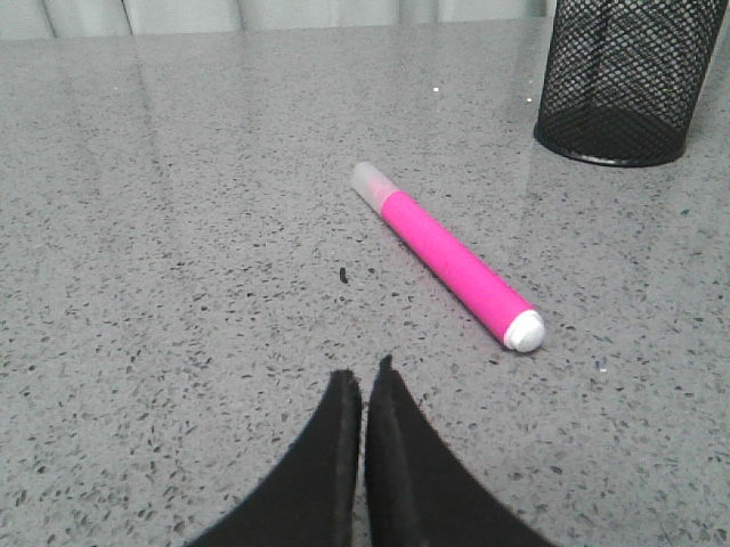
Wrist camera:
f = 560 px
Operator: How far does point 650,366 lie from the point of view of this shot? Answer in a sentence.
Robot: The distance between the lens and point 650,366 is 0.183 metres.
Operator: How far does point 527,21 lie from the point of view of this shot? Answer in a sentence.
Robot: The distance between the lens and point 527,21 is 0.567 metres.
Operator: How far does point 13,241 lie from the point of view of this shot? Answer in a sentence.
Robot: The distance between the lens and point 13,241 is 0.252 metres.
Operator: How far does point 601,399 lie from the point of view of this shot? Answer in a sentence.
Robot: The distance between the lens and point 601,399 is 0.172 metres.
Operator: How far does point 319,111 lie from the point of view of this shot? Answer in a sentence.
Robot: The distance between the lens and point 319,111 is 0.377 metres.
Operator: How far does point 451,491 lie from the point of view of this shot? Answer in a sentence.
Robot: The distance between the lens and point 451,491 is 0.073 metres.
